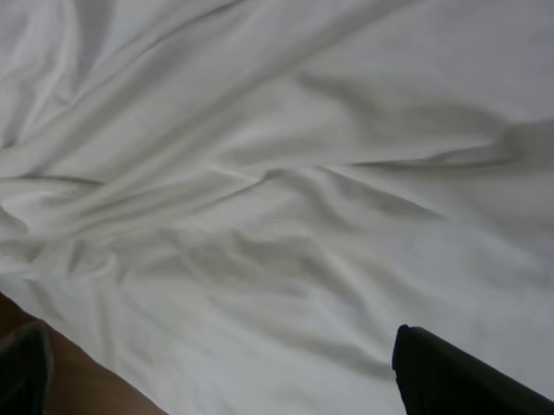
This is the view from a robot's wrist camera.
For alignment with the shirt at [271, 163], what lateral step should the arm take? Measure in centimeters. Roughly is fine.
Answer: Right by 2 cm
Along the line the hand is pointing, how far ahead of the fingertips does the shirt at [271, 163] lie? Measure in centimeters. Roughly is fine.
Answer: Roughly 13 cm
